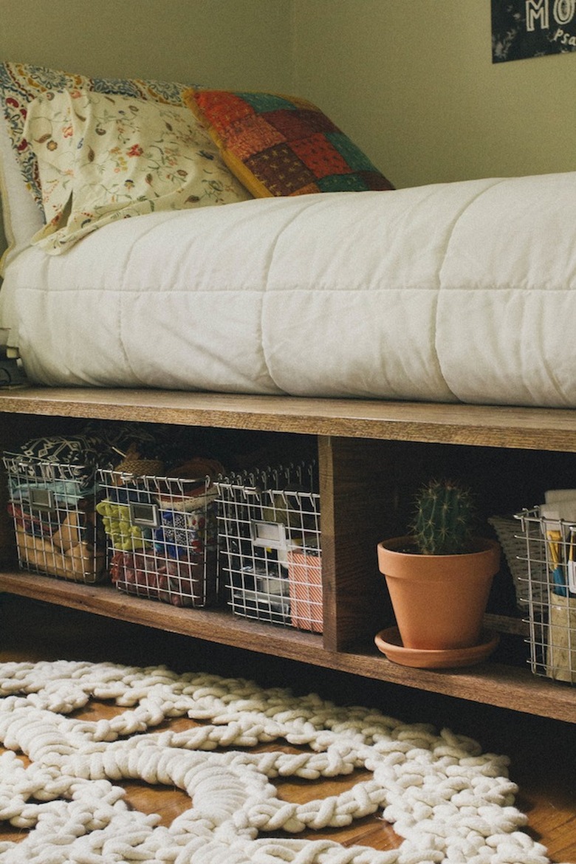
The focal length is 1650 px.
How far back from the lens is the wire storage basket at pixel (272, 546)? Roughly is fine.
It's roughly 7 feet from the lens.
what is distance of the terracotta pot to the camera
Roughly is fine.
Close to 7 feet.
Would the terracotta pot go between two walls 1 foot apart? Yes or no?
yes
